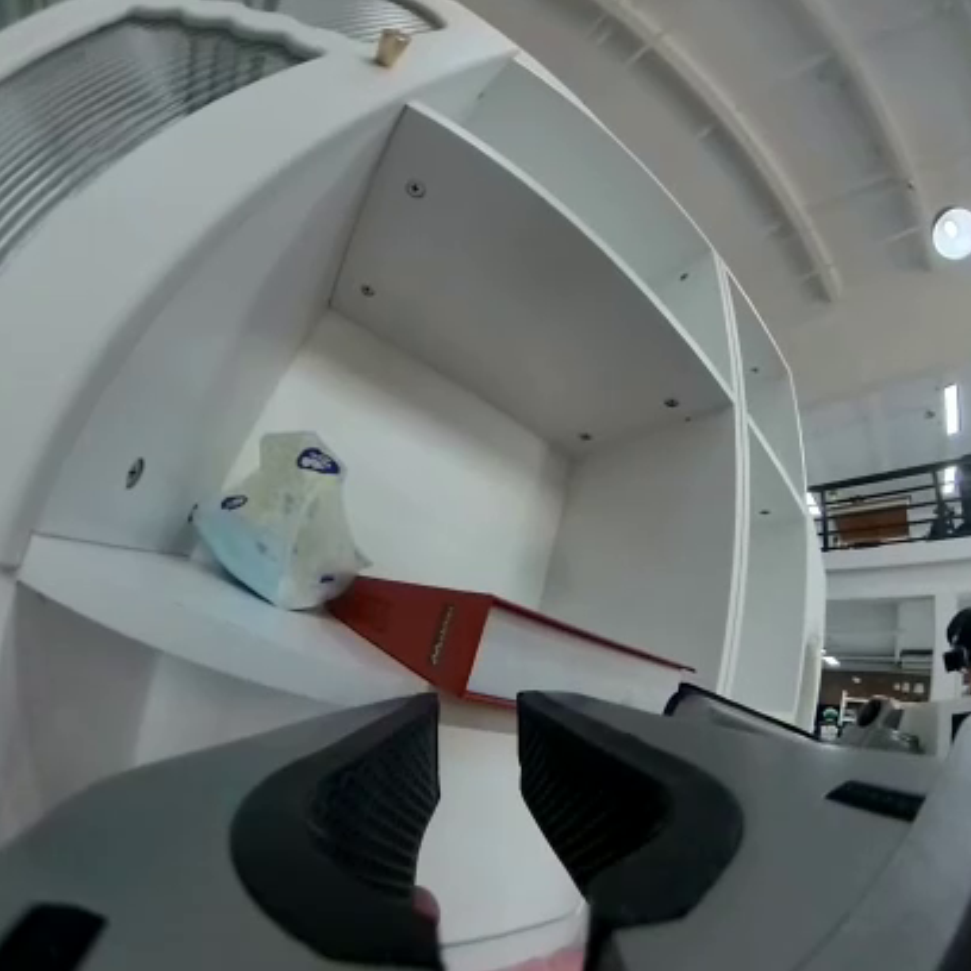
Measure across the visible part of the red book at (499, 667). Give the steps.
True size ≈ 3.4 cm
Edge pixels: (487, 700), (521, 608)
Size in the image = sqrt((521 - 487)^2 + (700 - 608)^2) = 98 px
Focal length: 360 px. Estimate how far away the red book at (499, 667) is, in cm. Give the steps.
Distance = focal length * true size / size in the image = 360 * 3.4 / 98 = 12.5 cm
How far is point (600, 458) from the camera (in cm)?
46.1
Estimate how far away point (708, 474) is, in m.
0.31
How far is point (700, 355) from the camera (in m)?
0.28
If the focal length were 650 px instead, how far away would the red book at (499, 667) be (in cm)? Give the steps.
Distance = focal length * true size / size in the image = 650 * 3.4 / 98 = 22.6 cm
